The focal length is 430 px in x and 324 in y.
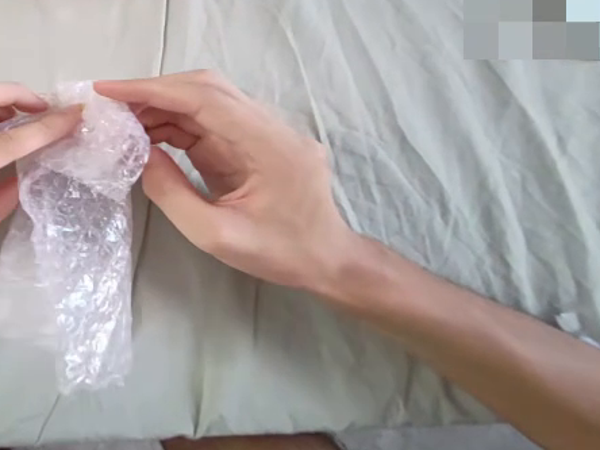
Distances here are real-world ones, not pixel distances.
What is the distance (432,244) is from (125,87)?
0.736 ft

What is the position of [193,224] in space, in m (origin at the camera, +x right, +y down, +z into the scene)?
(-0.036, 0.004, 0.201)

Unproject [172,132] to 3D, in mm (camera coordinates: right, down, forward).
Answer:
(-48, -54, 221)

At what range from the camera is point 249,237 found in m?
0.207

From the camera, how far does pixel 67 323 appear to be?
0.521 feet

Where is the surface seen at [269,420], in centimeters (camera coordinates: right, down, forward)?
(-2.0, 12.8, 29.0)

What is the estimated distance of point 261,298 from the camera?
0.289 meters

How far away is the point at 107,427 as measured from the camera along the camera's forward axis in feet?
0.818

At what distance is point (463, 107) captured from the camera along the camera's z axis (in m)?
0.358

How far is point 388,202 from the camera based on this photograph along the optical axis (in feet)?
1.088

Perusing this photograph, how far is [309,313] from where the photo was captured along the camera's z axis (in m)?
0.304

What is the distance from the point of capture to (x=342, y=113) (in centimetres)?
31.8

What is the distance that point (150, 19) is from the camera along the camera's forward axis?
25.7 cm
